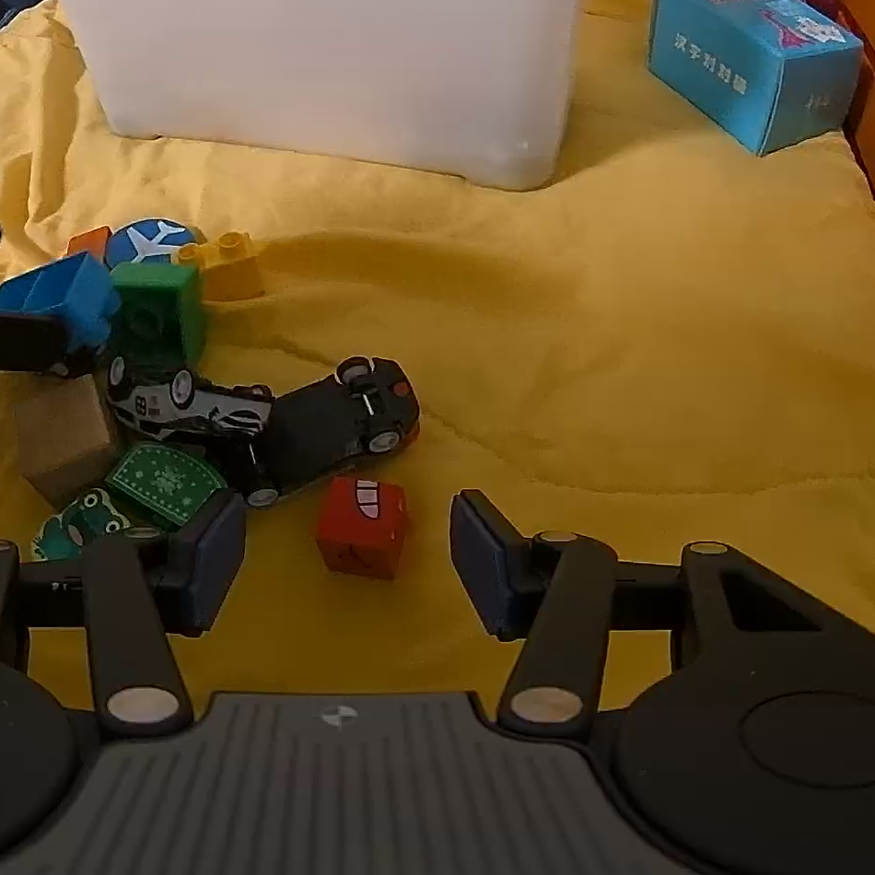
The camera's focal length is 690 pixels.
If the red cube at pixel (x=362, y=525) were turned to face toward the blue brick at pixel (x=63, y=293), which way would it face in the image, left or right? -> Left
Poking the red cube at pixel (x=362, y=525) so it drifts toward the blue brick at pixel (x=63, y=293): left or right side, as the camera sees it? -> Right
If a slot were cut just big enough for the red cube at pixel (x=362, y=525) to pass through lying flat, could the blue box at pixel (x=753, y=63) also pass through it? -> No
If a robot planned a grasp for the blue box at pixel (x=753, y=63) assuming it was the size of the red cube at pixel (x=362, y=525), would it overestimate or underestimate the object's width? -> Underestimate
